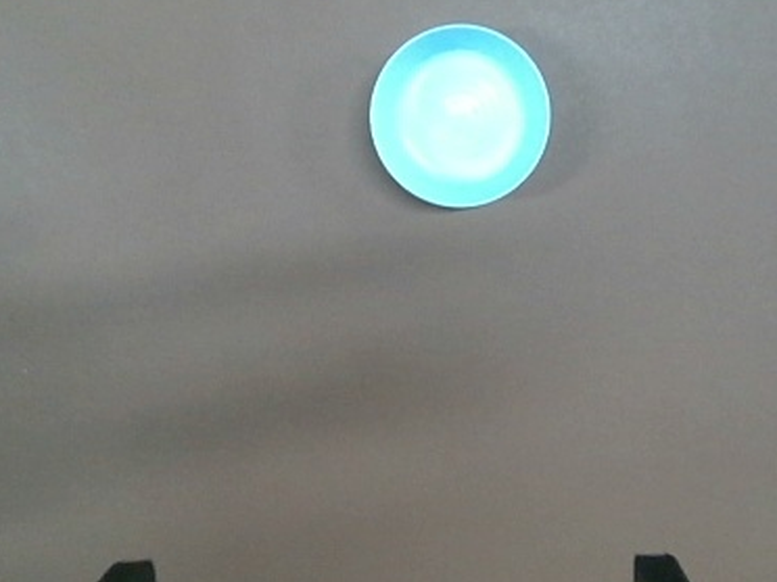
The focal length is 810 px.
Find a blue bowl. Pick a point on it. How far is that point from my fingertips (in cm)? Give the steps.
Where the fingertips would meet: pixel (396, 570), depth ≈ 16.4 cm
Blue bowl: pixel (460, 105), depth ≈ 56.7 cm
Ahead = object depth - fingertip depth = 56.7 - 16.4 = 40.3 cm
Right of the fingertips ≈ 1.8 cm
Down from the fingertips ≈ -18.0 cm
Straight-line distance = √(ahead² + right² + down²) = √(40.3² + 1.8² + (-18.0)²) = 44.2 cm
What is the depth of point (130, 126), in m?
0.59
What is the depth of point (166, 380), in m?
0.62
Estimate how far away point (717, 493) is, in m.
0.63
